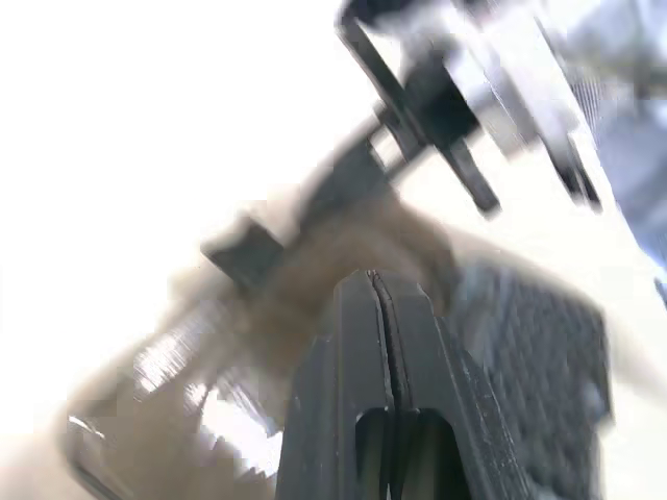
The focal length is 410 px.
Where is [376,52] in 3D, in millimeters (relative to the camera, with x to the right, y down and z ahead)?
(18, -84, 173)

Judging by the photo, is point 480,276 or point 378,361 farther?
point 480,276

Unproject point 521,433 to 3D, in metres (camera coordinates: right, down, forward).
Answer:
(0.086, 0.084, 0.187)

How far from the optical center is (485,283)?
10.13 inches

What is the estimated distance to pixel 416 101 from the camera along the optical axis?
171 mm

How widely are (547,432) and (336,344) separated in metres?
0.17

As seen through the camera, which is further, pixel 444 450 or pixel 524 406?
pixel 524 406

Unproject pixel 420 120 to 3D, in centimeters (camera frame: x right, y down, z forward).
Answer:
(3.6, -5.5, 17.2)

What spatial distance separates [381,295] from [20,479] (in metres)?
0.12

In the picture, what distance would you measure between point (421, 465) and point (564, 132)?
0.12 metres

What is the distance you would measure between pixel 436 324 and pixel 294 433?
2.9cm

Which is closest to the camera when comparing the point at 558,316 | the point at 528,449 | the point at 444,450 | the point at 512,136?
the point at 444,450

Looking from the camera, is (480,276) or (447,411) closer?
(447,411)

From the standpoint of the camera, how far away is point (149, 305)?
17.9cm

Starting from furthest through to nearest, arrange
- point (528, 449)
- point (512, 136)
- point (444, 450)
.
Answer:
1. point (528, 449)
2. point (512, 136)
3. point (444, 450)

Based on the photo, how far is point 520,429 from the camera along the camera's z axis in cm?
18.8

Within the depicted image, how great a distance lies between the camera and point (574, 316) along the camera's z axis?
0.26m

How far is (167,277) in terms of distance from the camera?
0.19 meters

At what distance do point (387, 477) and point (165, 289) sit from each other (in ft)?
0.50

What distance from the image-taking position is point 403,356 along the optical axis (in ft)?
0.21

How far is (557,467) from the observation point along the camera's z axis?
0.590 feet

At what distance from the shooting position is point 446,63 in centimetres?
14.7

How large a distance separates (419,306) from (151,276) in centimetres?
15.3
